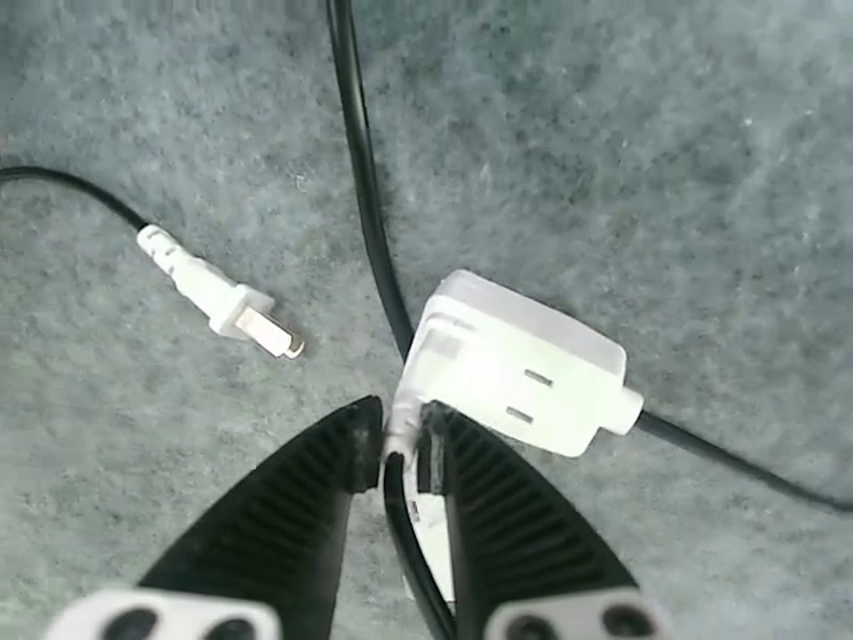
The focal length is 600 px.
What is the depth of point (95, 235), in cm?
17.8
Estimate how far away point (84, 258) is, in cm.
18.2
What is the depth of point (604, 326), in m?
0.150
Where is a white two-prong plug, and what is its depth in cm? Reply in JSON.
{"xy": [235, 307], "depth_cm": 15.2}
